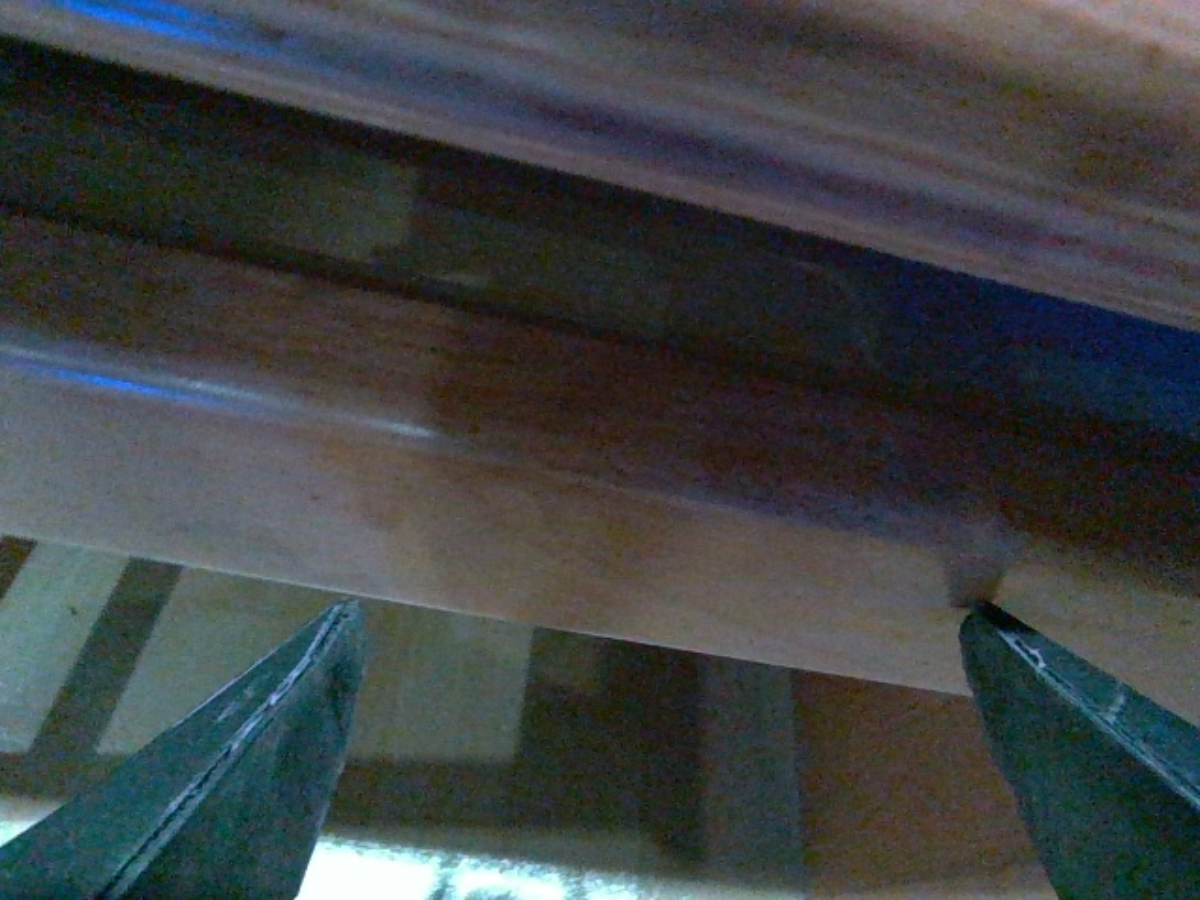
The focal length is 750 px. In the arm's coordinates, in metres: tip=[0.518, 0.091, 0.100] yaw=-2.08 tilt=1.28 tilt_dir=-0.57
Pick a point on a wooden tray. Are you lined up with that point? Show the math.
Wooden tray: pixel (563, 509)
Spot straight below the gripper: (659, 626)
Offset right in the picture: about -0.017 m
Offset up in the picture: about 0.003 m
Picture right, in the arm's axes = (cos(yaw), sin(yaw)) = (cos(-2.08), sin(-2.08)) = (-0.487, -0.873)
Picture up, in the arm's axes = (-sin(yaw), cos(yaw)) = (0.873, -0.487)
Move = offset right * picture right + offset up * picture up = -0.017 * (-0.487, -0.873) + 0.003 * (0.873, -0.487) = (0.011, 0.013) m
New position = tip + move = (0.518, 0.091) + (0.011, 0.013) = (0.529, 0.104) m
Length of the move = sqrt(0.011^2 + 0.013^2) = 0.017 m
Lined up (within 0.02 m)? 0.017 < 0.02, so yes
